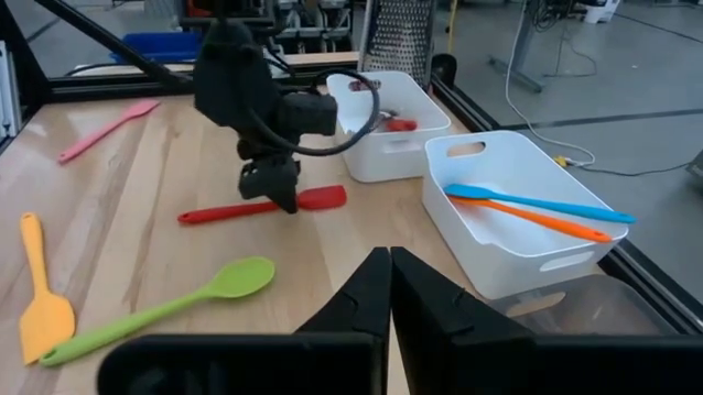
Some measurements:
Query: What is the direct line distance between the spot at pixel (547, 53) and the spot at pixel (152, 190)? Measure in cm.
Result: 377.3 cm.
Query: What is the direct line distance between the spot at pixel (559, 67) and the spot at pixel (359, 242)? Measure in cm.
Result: 354.3 cm.
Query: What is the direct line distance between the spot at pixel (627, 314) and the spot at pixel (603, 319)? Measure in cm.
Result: 1.8 cm.
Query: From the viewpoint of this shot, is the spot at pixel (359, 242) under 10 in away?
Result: Nope.
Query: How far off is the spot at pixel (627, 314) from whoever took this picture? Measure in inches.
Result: 11.0 in.
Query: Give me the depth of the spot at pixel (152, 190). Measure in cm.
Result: 47.3 cm.
